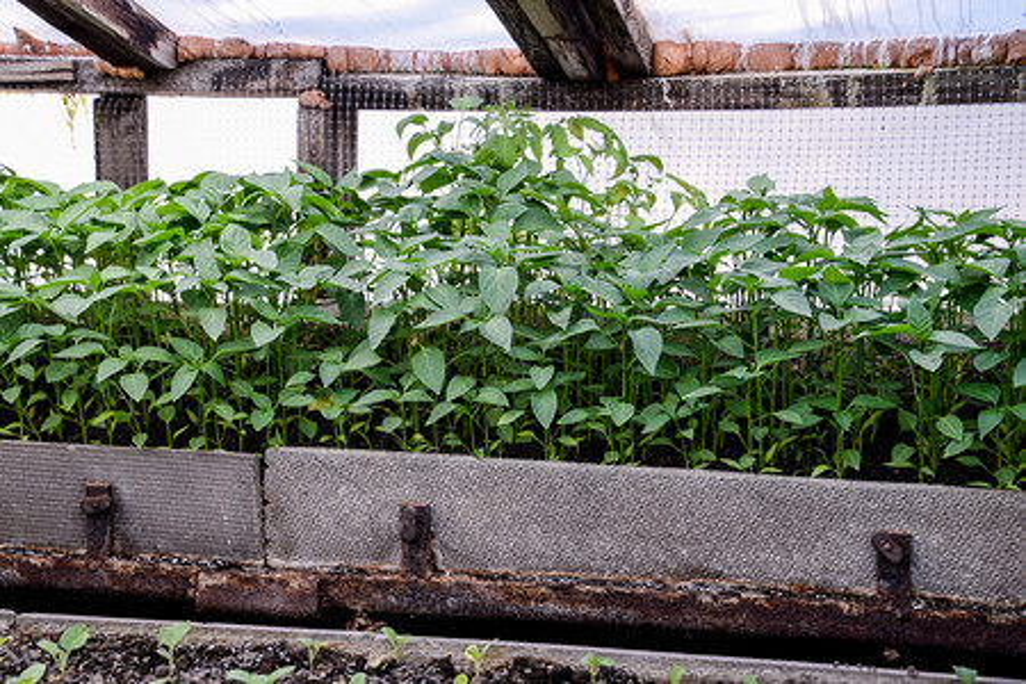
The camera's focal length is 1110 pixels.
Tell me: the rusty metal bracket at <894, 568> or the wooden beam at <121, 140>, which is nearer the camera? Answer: the rusty metal bracket
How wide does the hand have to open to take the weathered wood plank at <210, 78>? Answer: around 0.07 metres
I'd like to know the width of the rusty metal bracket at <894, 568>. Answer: around 0.04 metres
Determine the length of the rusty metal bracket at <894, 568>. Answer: around 0.09 metres
